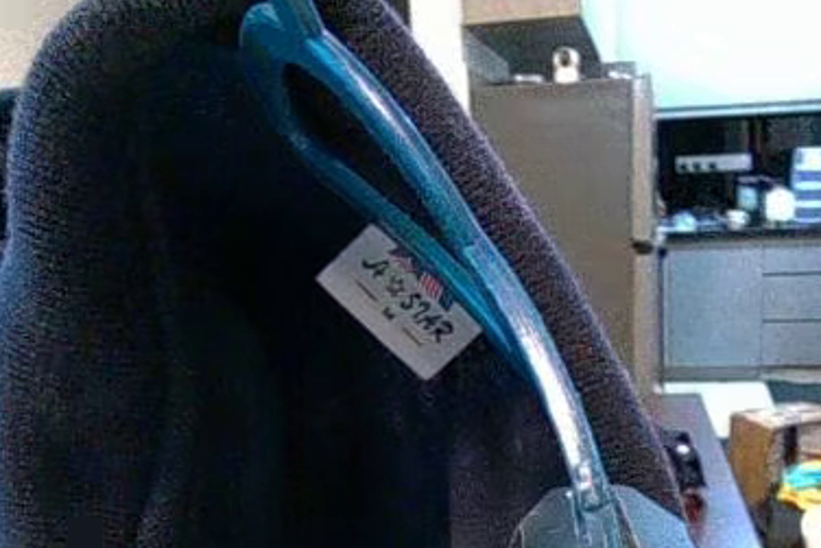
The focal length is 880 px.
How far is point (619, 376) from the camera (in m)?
0.13
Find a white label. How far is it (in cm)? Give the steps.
Location: (402, 298)
Endpoints: (344, 251), (456, 355)
Apparent size = √((456 - 344)² + (355 - 251)²) = 153 px
True size ≈ 2.3 cm
Depth = focal length · true size / apparent size = 880 · 2.3 / 153 = 13.2 cm
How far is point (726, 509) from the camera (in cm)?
100.1
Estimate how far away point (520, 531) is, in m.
0.09
